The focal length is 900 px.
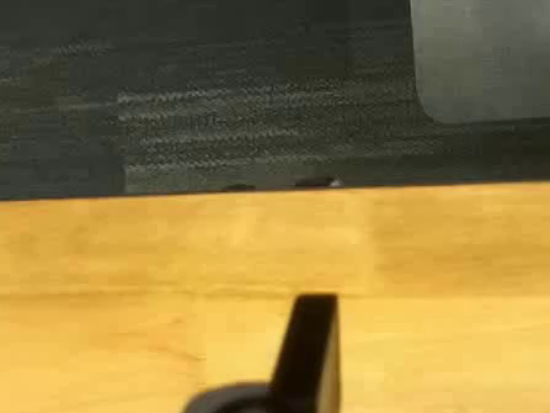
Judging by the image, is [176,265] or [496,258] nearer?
[496,258]

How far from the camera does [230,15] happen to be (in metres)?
1.538

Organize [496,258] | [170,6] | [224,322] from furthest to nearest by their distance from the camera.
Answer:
[170,6] > [224,322] > [496,258]

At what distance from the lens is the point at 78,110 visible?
1.660 m

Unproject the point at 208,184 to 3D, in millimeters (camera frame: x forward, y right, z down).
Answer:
(1586, -109, -37)

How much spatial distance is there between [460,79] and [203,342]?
24.2cm

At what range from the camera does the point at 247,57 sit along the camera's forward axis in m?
1.535

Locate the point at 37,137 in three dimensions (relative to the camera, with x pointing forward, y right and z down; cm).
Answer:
(169.5, -41.1, -12.1)

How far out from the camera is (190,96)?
1580 mm

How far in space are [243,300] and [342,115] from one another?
36.22 inches

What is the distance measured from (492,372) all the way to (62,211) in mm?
307

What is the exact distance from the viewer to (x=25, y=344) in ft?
2.176

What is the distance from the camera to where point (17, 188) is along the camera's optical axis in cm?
172.2

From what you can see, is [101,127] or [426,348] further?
[101,127]

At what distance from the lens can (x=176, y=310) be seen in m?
0.618

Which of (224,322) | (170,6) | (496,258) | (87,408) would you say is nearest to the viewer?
(496,258)

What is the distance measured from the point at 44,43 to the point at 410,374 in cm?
126.2

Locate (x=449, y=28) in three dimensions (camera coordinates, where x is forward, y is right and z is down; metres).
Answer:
(0.551, 0.108, -0.110)

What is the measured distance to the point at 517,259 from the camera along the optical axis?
531 millimetres

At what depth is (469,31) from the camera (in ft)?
1.794

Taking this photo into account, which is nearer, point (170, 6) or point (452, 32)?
point (452, 32)

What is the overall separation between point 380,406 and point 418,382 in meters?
0.031

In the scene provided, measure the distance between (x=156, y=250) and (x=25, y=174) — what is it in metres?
1.158
